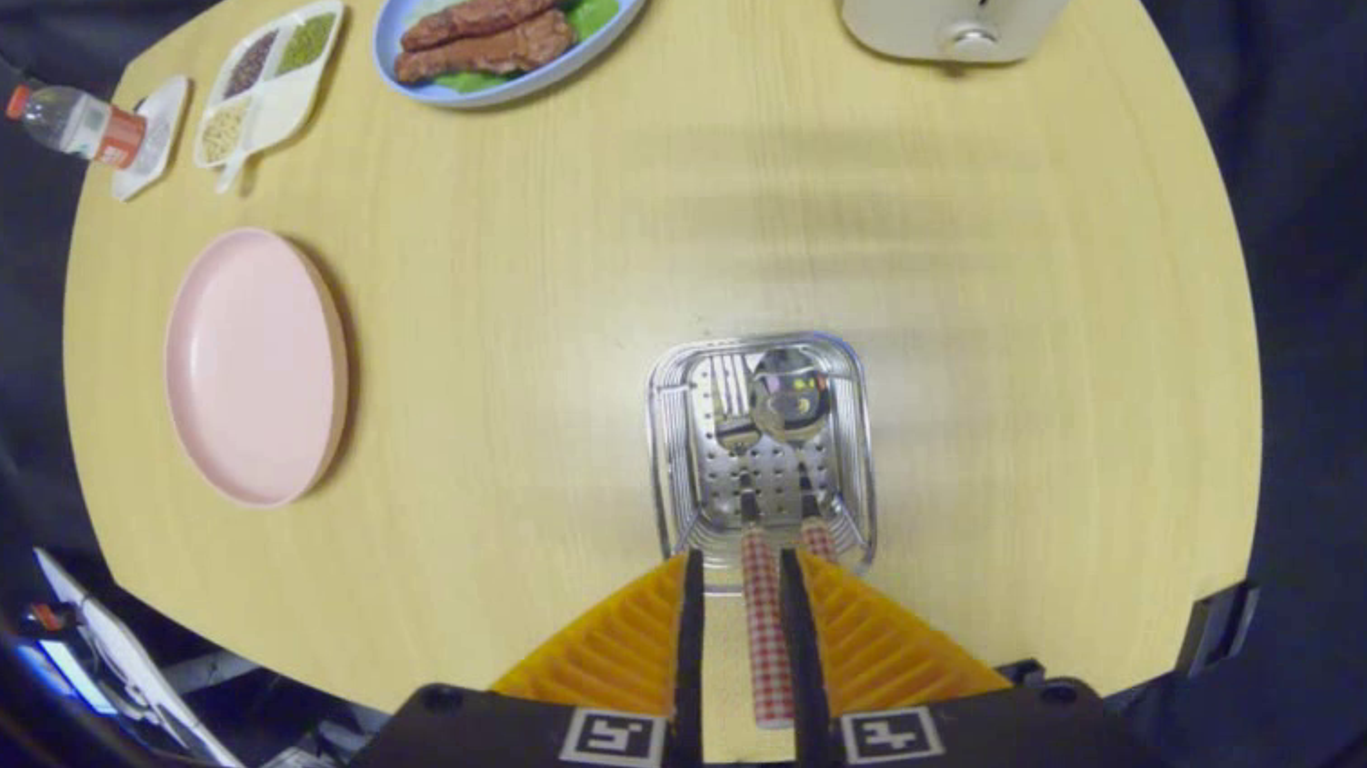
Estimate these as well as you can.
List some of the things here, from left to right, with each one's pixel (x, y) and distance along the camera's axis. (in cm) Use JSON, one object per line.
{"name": "grilled meat", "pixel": [532, 44], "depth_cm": 29.0}
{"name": "metal draining tray", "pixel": [697, 483], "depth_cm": 27.3}

